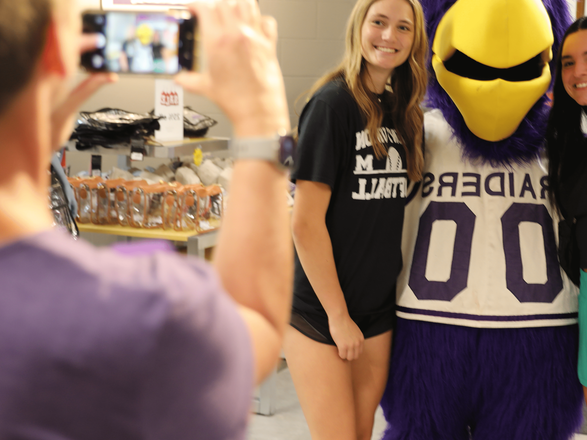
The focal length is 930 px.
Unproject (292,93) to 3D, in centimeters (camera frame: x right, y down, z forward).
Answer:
(-1, -69, 507)

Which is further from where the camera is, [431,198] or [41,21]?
[431,198]

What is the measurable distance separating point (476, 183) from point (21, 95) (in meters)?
1.65

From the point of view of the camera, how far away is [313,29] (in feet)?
16.5

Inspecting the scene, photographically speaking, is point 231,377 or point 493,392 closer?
point 231,377

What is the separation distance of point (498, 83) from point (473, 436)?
2.81 ft

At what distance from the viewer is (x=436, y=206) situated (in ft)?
7.09

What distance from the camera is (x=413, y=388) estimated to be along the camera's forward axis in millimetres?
2163

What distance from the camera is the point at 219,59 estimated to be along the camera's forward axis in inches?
30.3

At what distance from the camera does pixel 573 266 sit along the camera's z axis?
212 centimetres

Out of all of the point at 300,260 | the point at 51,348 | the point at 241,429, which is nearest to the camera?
the point at 51,348

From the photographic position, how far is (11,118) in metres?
0.60

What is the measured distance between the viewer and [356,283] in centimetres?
211

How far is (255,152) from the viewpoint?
0.74 meters

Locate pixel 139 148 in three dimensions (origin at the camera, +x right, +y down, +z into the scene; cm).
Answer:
(-64, -30, 392)

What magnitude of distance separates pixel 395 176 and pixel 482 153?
217 mm

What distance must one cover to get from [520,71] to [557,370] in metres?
0.69

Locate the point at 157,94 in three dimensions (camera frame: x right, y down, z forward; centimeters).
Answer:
(-59, -54, 404)

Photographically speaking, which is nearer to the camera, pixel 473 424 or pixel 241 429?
pixel 241 429

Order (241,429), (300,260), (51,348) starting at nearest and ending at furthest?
(51,348)
(241,429)
(300,260)

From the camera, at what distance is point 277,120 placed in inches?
30.1

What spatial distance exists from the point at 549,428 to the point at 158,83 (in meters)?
2.75

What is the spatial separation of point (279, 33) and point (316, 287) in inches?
118
